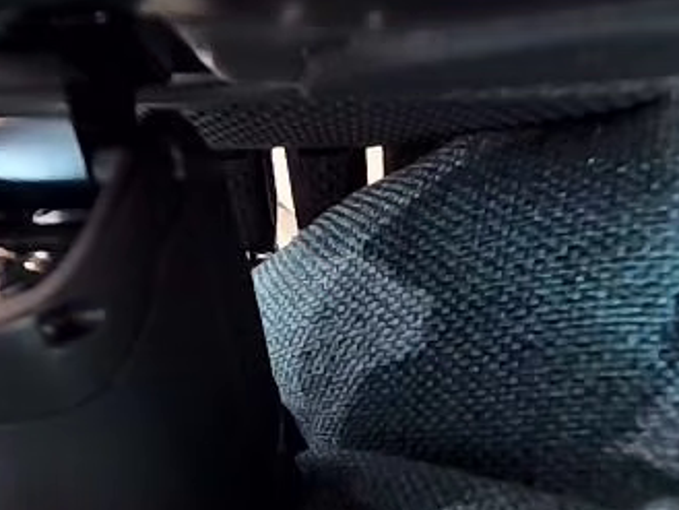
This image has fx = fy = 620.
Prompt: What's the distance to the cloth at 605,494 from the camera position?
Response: 6.5 centimetres

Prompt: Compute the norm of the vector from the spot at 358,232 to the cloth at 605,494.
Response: 4.4 centimetres

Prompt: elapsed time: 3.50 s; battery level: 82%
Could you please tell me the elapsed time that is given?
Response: The elapsed time is 3.50 s.

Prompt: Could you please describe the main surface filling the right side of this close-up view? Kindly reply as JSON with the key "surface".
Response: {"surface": "dark woven fabric with a bluish-grey tint"}

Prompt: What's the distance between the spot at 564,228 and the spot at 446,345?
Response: 1.9 centimetres

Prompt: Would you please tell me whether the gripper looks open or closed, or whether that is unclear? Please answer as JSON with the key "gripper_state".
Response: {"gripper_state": "unclear"}

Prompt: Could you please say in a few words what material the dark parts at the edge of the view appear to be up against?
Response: Woven, textured fabric

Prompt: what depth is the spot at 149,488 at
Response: 5.9 centimetres

